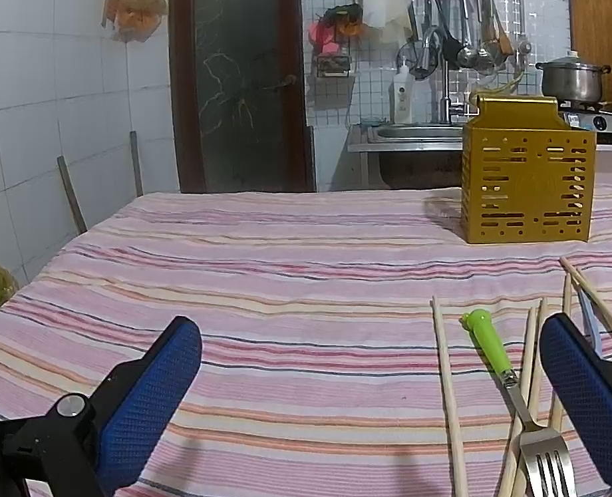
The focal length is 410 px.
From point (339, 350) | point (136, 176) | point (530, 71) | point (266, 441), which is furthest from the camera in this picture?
point (136, 176)

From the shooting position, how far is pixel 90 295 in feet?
1.18

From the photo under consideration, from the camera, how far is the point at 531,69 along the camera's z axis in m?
1.46

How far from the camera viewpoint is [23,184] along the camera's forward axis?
3.754 feet

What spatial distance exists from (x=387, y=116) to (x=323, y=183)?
41.2 centimetres

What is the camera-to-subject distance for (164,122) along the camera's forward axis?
1818mm

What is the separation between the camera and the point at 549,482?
14.9 cm

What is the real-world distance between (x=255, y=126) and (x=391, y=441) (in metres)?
1.74

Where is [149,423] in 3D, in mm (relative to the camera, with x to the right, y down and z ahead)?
(-36, 39, 82)

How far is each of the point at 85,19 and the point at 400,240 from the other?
165.2 cm

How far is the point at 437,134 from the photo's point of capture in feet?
4.28

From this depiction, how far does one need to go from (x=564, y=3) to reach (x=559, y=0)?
0.087ft

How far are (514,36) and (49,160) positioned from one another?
1935mm

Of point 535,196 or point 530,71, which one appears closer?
point 535,196

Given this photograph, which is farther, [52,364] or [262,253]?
[262,253]

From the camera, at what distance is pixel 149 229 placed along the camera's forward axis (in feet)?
1.73

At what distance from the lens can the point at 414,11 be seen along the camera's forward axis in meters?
1.43

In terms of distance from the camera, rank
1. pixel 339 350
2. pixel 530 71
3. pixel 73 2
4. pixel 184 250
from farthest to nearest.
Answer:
pixel 530 71, pixel 73 2, pixel 184 250, pixel 339 350

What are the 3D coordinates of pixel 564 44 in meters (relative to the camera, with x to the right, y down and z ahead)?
(1.149, -0.910, 1.416)

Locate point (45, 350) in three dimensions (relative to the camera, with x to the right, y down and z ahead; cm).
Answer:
(-21.3, 8.7, 27.8)

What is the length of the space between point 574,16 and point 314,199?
168.4cm

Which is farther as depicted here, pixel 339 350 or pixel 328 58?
pixel 328 58

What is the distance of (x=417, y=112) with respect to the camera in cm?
160.8
